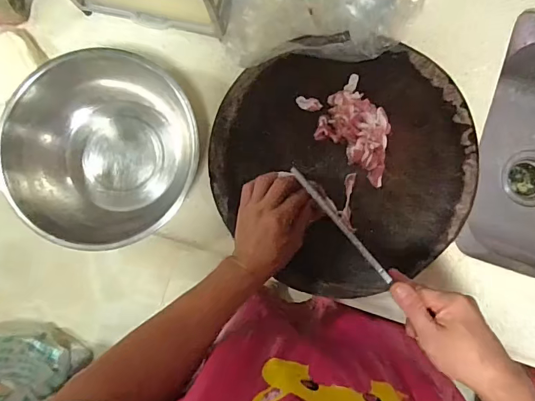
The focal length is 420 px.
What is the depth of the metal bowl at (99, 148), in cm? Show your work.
Edge pixels: (99, 48), (99, 250)
Physical size ≈ 28.4 cm
Size in the image = 250 - 48 = 202 px
Distance from the camera = focal length * physical size / size in the image = 420 * 28.4 / 202 = 59.0 cm
